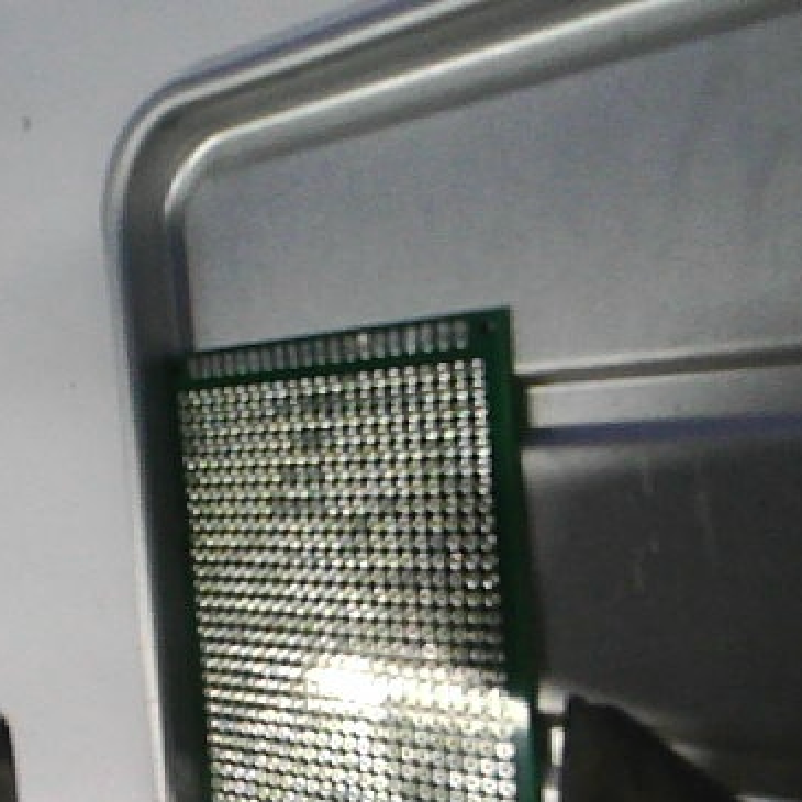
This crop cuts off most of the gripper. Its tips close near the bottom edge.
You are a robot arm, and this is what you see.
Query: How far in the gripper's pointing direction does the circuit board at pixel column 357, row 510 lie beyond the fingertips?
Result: 0.045 metres.
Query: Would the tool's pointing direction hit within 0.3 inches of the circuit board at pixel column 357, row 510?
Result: No.
